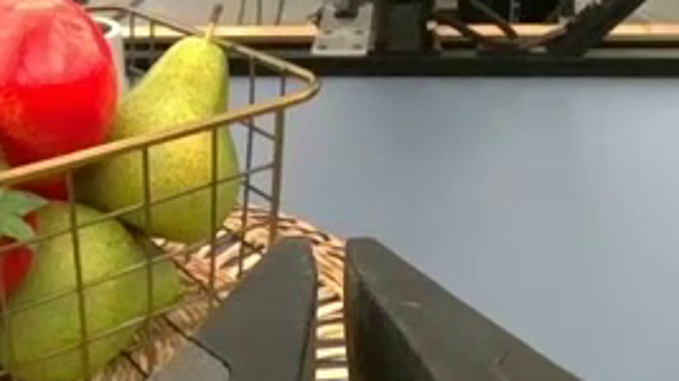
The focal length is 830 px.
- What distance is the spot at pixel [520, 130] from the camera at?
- 63.4 cm.
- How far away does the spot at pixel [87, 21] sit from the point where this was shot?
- 32.7 cm.
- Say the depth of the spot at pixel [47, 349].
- 32.6 cm.
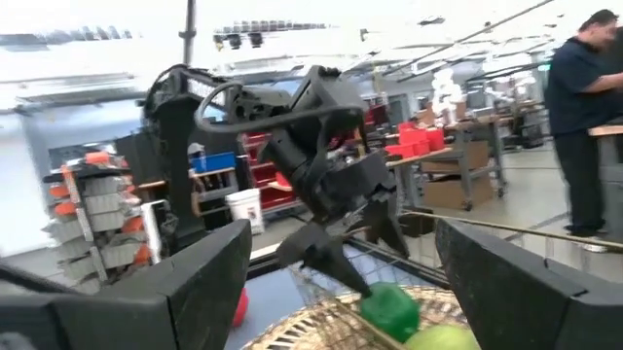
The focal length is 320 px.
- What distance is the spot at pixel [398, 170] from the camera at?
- 343.7 cm.
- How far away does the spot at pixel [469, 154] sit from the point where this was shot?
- 336.0 cm.
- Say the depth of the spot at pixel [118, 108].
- 459.4 cm.
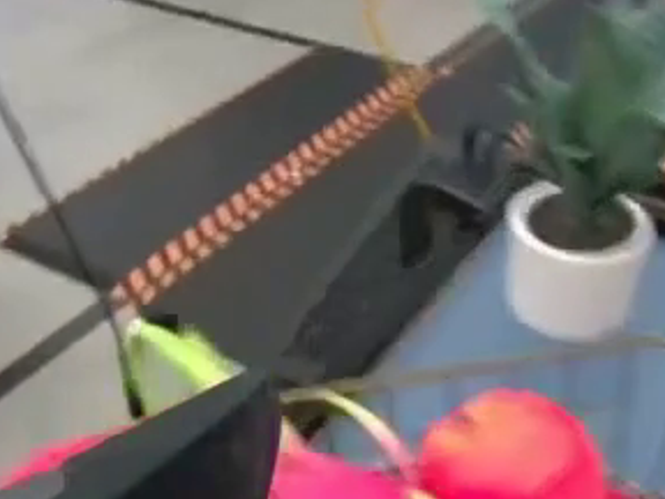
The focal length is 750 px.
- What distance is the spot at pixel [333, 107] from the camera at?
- 258.8 cm.
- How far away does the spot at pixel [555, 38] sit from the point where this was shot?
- 289.5 cm.
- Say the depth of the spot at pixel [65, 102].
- 277.4 cm.
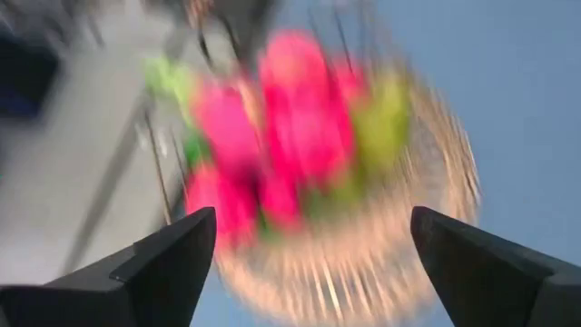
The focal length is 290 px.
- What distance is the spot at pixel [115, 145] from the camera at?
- 55.2 cm.
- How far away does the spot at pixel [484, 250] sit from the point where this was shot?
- 7.2 cm.
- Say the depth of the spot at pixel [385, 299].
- 34.5 cm.
